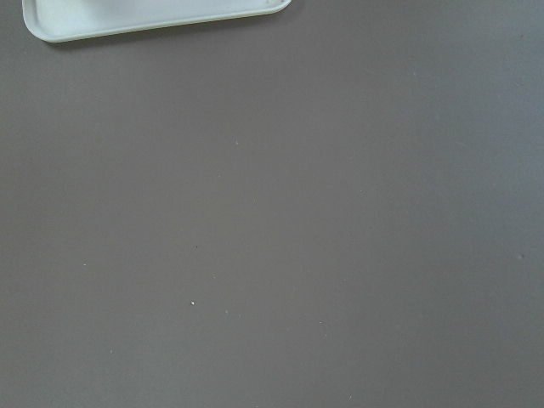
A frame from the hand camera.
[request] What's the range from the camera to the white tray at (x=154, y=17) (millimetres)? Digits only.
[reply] 436
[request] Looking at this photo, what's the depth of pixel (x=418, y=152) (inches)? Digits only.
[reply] 16.9
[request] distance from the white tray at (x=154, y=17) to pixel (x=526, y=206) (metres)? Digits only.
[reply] 0.455
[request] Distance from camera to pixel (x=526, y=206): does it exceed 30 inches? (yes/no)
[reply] no
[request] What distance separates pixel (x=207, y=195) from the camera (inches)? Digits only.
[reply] 17.0
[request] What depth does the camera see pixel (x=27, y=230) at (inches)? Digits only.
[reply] 17.0
